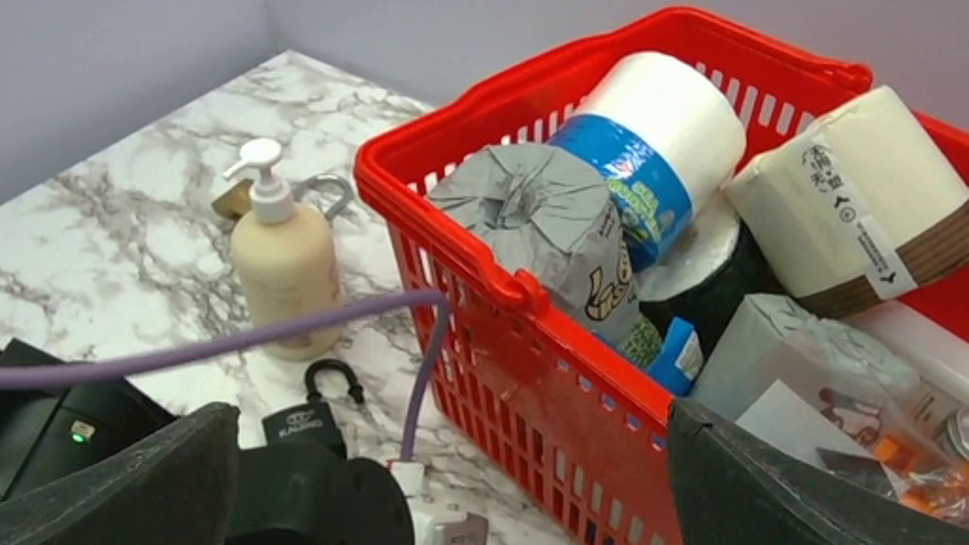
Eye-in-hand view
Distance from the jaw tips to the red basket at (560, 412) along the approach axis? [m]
0.142 m

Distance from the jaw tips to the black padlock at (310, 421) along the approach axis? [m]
0.217 m

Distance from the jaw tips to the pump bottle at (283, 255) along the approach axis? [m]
0.307 m

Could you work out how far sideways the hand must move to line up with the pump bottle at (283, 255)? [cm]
left: 13.6 cm

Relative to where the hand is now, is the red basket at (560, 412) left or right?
right

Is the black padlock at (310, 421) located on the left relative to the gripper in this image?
yes

